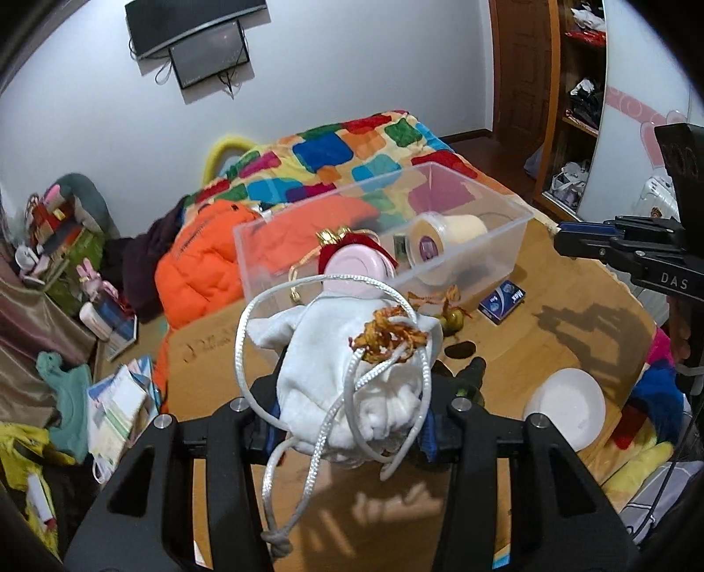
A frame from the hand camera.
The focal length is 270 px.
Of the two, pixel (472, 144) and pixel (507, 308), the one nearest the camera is pixel (507, 308).
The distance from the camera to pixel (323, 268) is 10.9 in.
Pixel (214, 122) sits 47.4 in from the camera.
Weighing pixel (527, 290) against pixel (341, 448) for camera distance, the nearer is pixel (341, 448).
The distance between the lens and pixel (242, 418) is 2.8 in.
